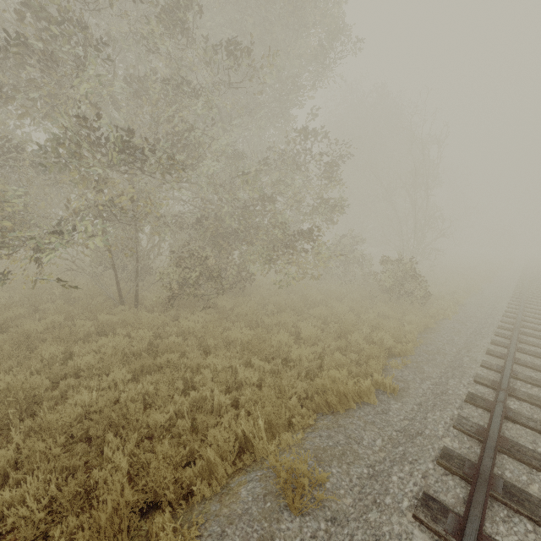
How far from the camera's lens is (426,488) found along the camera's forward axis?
3303 mm

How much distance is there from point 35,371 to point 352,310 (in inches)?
386

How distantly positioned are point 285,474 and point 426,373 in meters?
4.84

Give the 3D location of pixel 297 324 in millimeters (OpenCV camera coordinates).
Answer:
(927, 1868, 9414)

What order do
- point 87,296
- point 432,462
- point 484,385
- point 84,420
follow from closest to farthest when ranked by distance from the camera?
1. point 432,462
2. point 84,420
3. point 484,385
4. point 87,296

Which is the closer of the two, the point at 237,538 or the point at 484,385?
the point at 237,538

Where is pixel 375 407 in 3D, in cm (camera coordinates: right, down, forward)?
(192, 249, 493)

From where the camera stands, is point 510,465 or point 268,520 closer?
point 268,520

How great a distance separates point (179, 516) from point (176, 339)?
4190 millimetres

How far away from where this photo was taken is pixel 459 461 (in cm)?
367

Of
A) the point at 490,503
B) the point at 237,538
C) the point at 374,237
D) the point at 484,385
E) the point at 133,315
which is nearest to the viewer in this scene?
the point at 237,538

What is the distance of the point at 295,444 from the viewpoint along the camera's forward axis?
4168 millimetres

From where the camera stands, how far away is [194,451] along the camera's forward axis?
13.4ft

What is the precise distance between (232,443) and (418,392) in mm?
3864

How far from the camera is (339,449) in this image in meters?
3.94

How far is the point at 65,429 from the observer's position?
411 cm

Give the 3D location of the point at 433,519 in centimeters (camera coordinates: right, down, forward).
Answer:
(174, 266, 289)

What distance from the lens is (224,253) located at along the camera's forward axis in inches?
416

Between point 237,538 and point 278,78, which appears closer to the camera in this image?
point 237,538

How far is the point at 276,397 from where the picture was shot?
5266 mm

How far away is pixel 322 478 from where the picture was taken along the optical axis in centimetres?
286

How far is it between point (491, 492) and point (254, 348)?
468 cm
